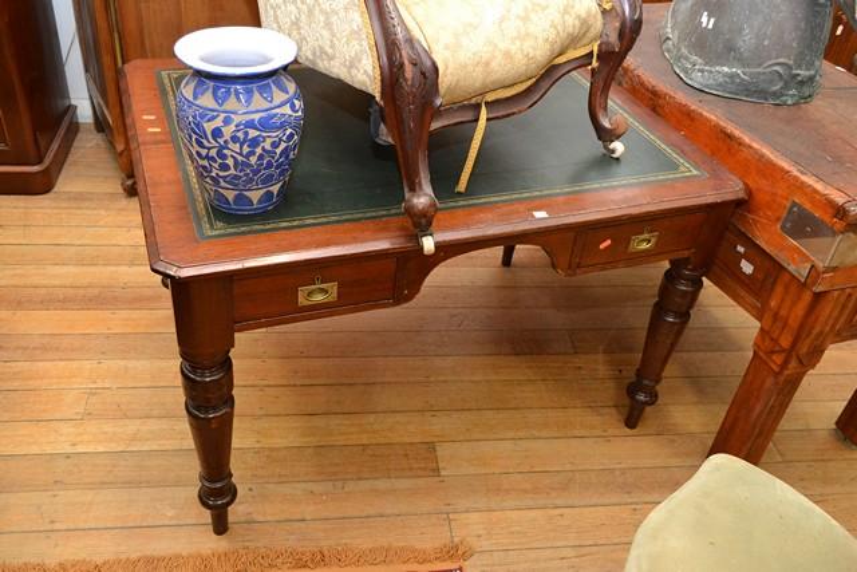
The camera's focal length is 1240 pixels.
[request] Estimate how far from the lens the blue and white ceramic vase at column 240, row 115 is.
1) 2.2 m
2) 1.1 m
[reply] 1
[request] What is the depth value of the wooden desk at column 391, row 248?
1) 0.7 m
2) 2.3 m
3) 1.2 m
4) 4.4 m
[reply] 2
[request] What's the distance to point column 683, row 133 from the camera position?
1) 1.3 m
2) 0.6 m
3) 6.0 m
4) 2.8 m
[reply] 4
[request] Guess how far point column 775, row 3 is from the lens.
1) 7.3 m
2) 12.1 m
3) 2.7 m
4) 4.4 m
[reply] 3
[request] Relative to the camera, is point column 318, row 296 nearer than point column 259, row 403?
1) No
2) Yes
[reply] 2
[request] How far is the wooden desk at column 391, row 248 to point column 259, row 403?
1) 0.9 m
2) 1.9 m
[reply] 1
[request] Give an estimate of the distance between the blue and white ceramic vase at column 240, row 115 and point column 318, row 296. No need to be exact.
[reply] 0.4 m
